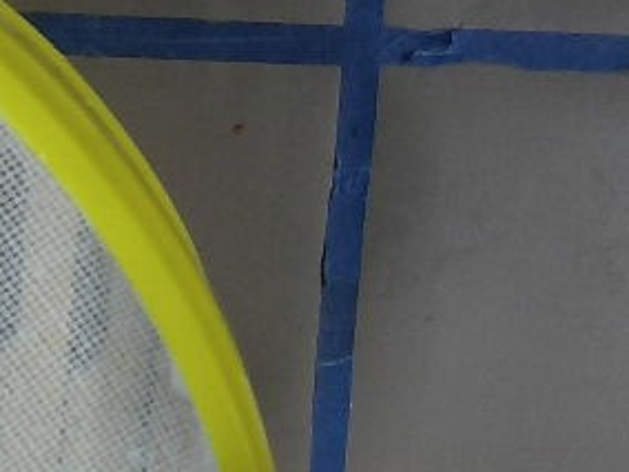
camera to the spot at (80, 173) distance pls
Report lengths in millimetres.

120 millimetres

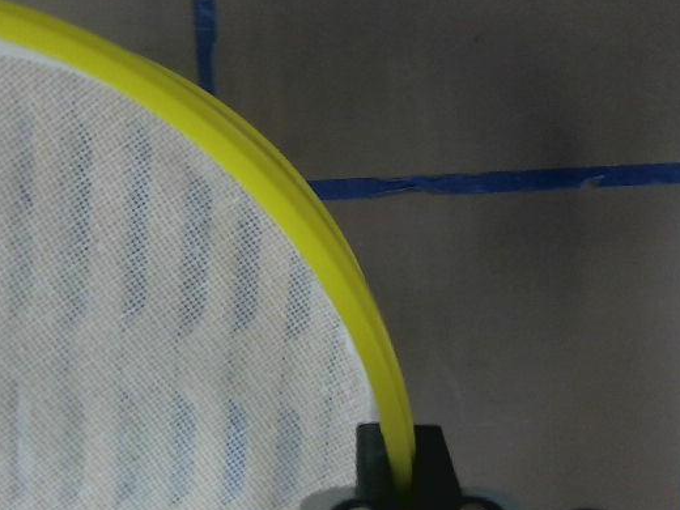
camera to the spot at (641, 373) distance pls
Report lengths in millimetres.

303 millimetres

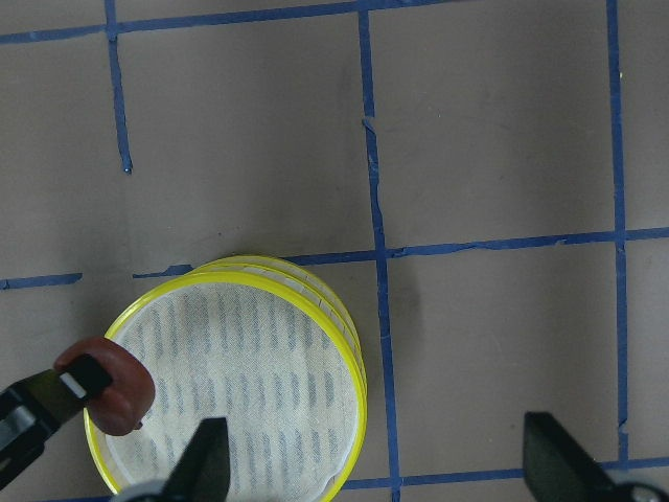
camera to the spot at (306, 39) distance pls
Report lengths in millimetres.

463 millimetres

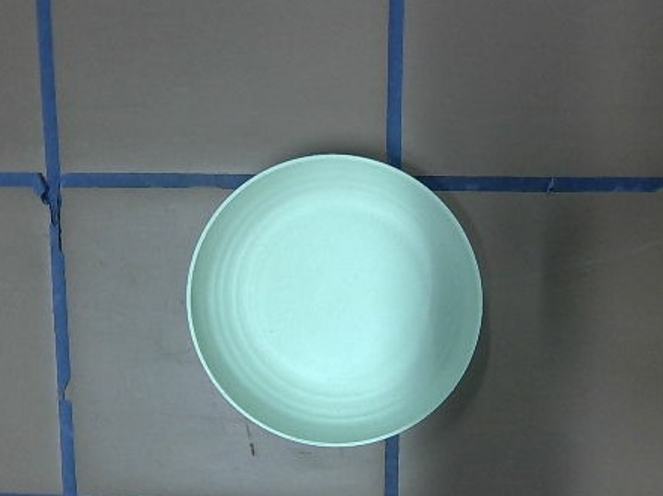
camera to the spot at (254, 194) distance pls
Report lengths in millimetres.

473 millimetres

